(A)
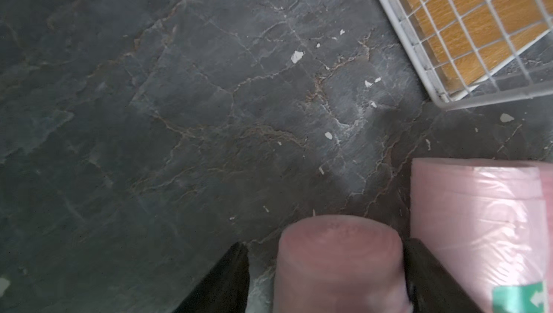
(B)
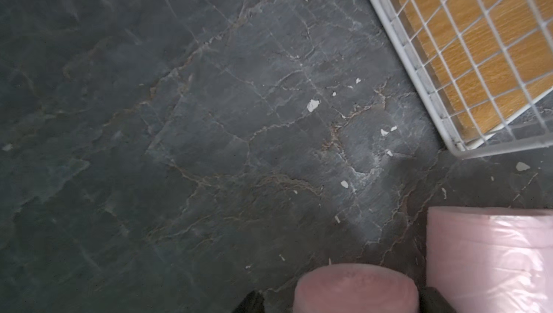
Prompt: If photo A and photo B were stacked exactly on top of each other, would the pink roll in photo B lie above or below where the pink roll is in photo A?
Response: Below.

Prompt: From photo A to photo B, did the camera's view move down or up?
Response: Up.

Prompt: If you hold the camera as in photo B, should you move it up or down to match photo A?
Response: Down.

